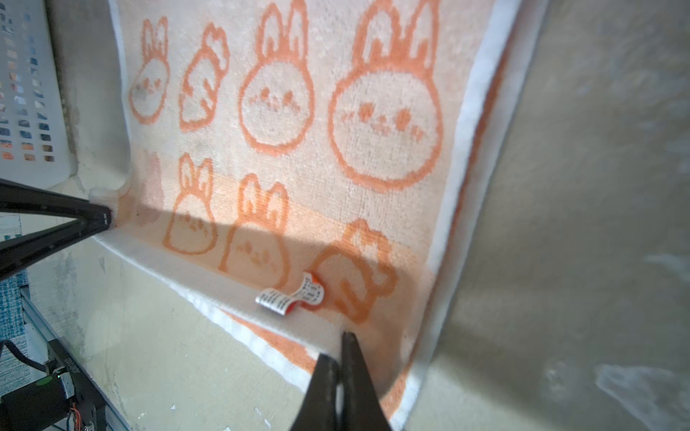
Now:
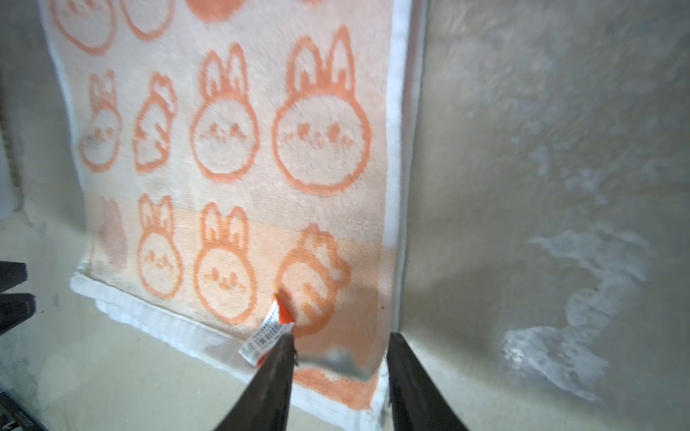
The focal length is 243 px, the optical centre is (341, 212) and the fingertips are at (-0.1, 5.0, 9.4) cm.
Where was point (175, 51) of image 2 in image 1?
[234, 0]
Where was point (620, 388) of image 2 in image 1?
out of view
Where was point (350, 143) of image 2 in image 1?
[421, 135]
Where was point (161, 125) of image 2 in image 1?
[209, 82]
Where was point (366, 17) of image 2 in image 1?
out of view
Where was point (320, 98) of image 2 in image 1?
[391, 74]
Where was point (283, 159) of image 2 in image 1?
[338, 141]
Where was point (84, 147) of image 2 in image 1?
[133, 96]
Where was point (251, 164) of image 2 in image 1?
[301, 140]
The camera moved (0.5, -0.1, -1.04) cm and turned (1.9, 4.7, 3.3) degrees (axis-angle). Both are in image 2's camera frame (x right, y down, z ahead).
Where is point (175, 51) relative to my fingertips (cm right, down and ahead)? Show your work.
Same point in image 1: (234, 0)
Lens distortion: small, but non-square pixels can throw off triangulation
Depth: about 14.3 cm
Right of the camera: about -9.7 cm
Down from the camera: about -8.9 cm
Offset = (right, down, depth) - fingertips = (-9.7, -8.9, 14.3) - (-0.1, 5.0, 9.4) = (-9.6, -13.9, 4.9) cm
Would the fingertips close on that exact spot? no
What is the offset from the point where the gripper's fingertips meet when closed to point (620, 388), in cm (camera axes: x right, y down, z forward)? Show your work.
Same point in image 1: out of view, so can't triangulate
Depth: about 8.4 cm
Right of the camera: about 9.7 cm
Down from the camera: about 5.8 cm
Offset = (right, down, depth) - fingertips = (9.7, 5.8, 8.4) - (-0.1, 5.0, 9.4) = (9.8, 0.8, -1.0) cm
Would the fingertips close on that exact spot? no
